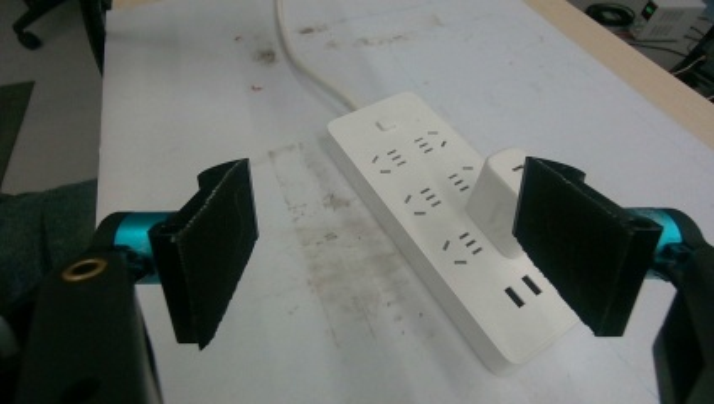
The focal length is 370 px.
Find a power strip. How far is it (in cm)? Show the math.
Position in the image: (425, 182)
Opposite edges: (387, 100), (559, 335)
Size in the image = √((559 − 387)² + (335 − 100)²) = 291 px
Physical size ≈ 20.9 cm
Distance = focal length × physical size / size in the image = 370 × 20.9 / 291 = 26.6 cm
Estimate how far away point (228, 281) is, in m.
0.091
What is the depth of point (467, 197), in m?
0.251
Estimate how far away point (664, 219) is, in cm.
8.1
